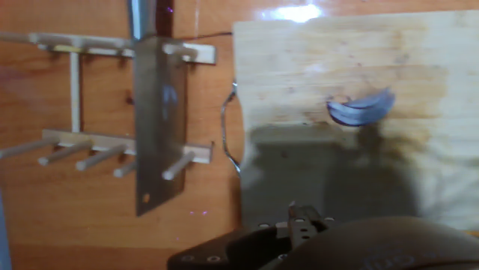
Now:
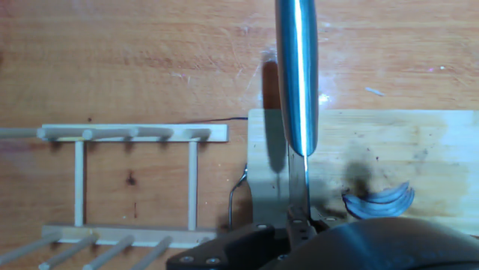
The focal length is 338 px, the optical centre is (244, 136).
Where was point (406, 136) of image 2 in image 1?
[388, 40]
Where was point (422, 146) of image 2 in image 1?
[403, 50]
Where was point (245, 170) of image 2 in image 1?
[234, 85]
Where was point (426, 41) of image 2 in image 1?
out of view
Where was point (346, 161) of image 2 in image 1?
[329, 69]
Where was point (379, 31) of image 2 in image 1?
out of view
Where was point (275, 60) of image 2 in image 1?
out of view
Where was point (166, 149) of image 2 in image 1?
hidden
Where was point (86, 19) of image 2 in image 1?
out of view
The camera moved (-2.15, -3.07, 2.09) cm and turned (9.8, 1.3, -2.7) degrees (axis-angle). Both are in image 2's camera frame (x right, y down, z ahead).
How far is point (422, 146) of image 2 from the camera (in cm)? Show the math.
In image 1: (403, 50)
Lens distortion: small
With the camera's turn undone = (403, 50) rotated by (-9.8, -1.3, 2.7) degrees = (392, 117)
Disparity in x = 392 - 422 = -30 px
Pixels from centre = 392 - 244 = 148 px
Depth = (focal length * move right - pixels from centre * move ahead) / disparity = (338 * (-2.15) - 148 * 2.09) / (-30) = (-726.7 - 309.32) / (-30) = -1036.02 / (-30) = 34.5 cm
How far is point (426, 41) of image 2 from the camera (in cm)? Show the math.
In image 1: out of view, so can't triangulate
Estimated depth: about 37.6 cm
